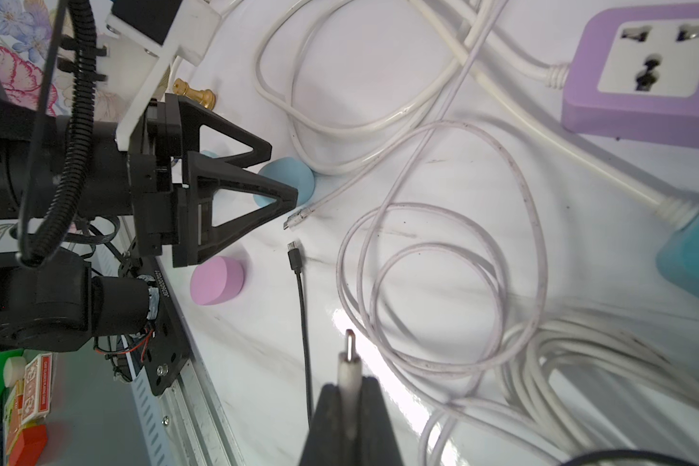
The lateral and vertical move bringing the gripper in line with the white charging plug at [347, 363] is 0 cm to the right and 2 cm up.
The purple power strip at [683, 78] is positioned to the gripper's right.
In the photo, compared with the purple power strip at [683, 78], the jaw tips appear lower.
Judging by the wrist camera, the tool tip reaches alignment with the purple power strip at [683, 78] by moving up.
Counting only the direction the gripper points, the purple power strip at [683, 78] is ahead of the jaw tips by 9 cm.
